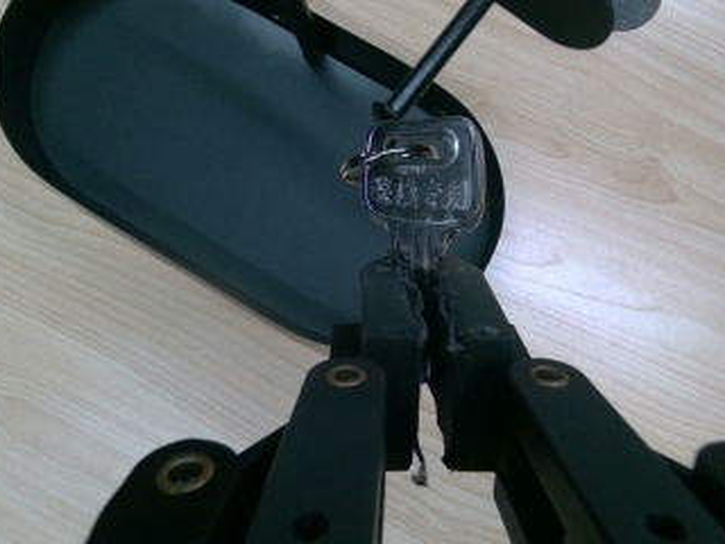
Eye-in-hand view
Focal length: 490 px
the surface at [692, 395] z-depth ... 0.27 meters
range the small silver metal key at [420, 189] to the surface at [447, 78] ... 0.21 meters
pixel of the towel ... No towel in view
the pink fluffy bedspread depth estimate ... No pink fluffy bedspread visible
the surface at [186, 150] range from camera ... 0.29 meters
